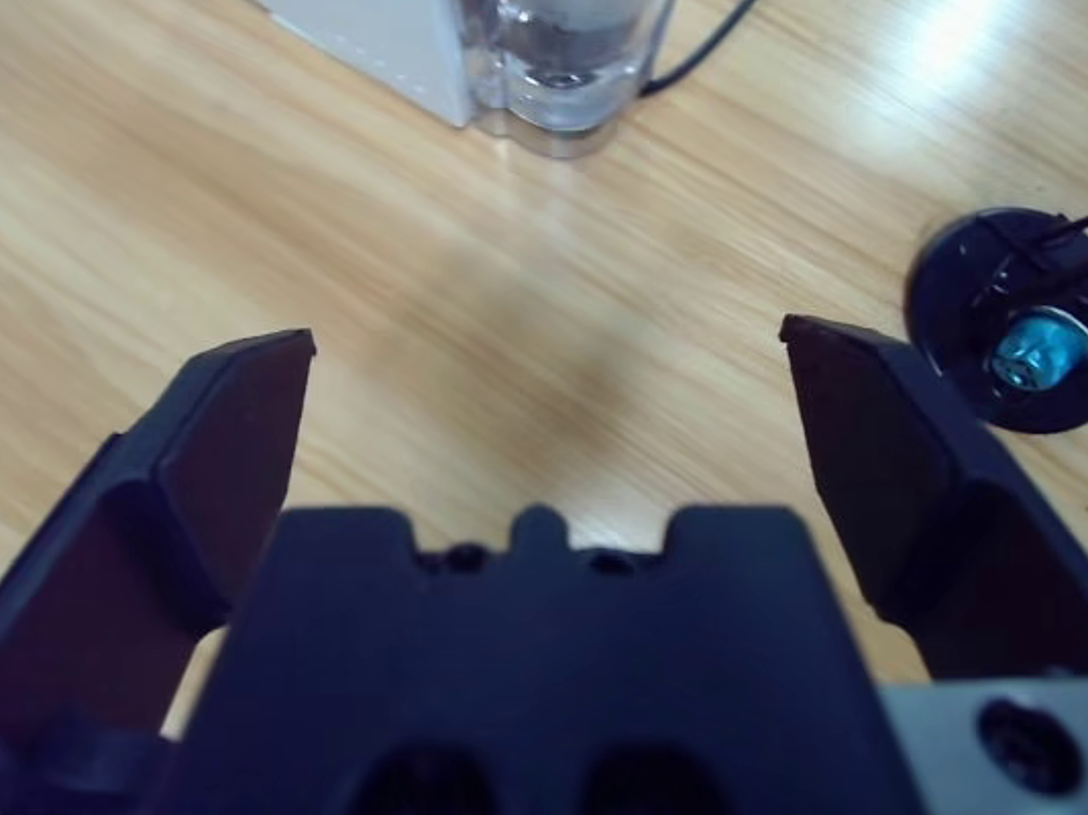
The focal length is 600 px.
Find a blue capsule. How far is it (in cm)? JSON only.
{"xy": [1034, 347], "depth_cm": 25.2}
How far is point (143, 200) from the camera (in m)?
0.303
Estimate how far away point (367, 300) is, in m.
0.294
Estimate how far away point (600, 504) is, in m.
0.276
